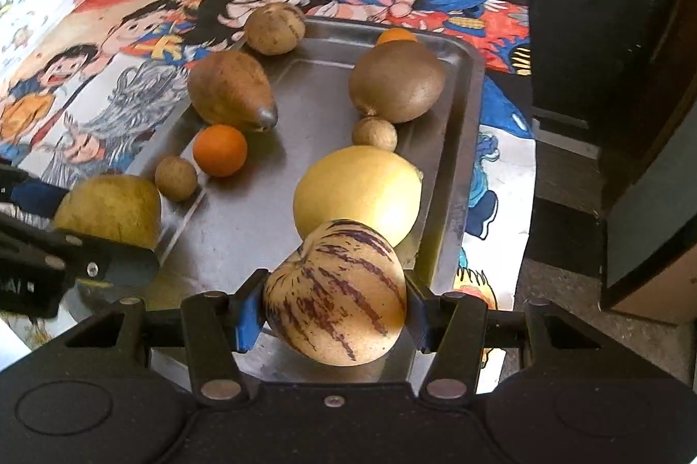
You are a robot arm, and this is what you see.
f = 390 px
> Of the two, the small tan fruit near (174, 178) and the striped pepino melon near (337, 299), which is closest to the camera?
The striped pepino melon is nearer the lens.
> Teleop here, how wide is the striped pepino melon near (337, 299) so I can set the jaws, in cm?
It's about 4.2 centimetres across.
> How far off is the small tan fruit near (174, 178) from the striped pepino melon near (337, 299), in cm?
I get 14.6 centimetres.
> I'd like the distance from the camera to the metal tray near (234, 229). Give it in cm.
I'd say 21.1 centimetres.
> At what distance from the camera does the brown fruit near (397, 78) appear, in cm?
That's 22.3 centimetres.
